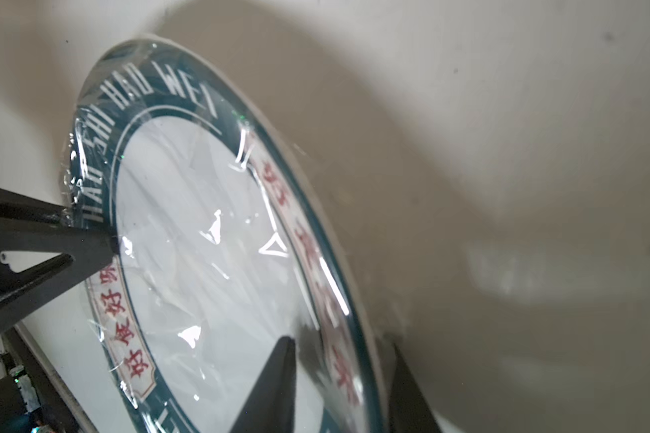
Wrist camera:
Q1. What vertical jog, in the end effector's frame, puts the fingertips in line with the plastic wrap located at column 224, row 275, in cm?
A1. 0.6 up

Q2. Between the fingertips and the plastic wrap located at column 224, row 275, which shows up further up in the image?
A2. the plastic wrap located at column 224, row 275

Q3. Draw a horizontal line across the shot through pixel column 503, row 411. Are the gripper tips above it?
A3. yes

